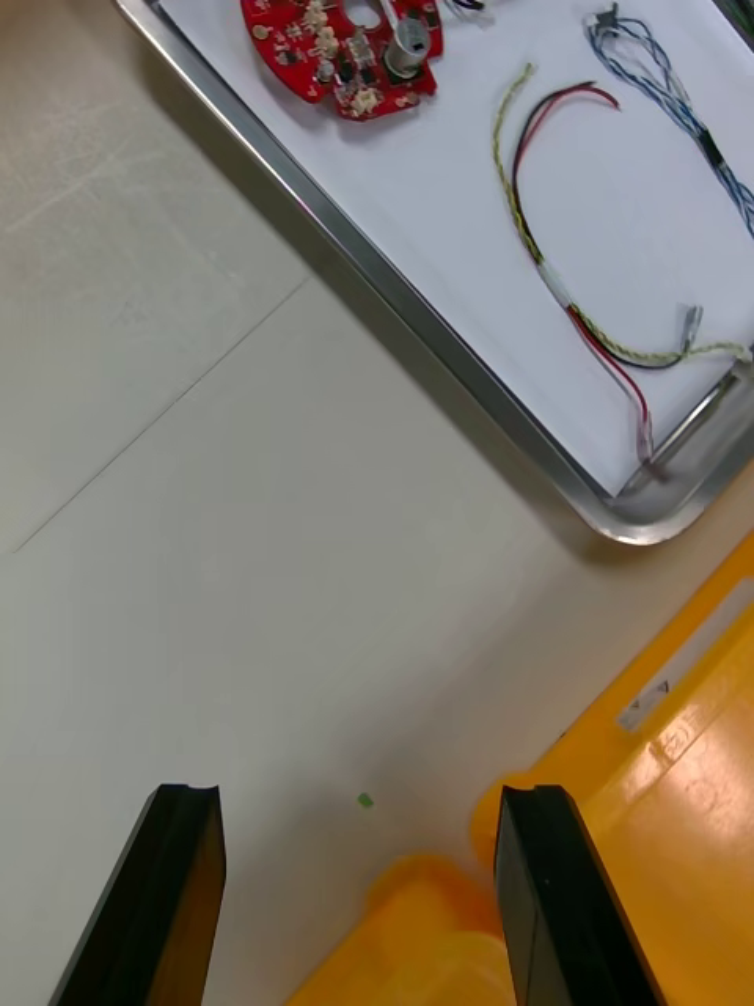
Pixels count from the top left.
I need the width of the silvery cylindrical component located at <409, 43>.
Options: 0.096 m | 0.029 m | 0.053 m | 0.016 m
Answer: 0.016 m
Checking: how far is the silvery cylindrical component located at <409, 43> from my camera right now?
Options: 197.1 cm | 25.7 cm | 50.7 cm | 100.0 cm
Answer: 25.7 cm
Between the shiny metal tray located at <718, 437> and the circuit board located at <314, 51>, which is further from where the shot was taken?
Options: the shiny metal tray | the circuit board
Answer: the shiny metal tray
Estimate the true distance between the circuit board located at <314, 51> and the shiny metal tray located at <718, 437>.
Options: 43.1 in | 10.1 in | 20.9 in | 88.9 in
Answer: 10.1 in
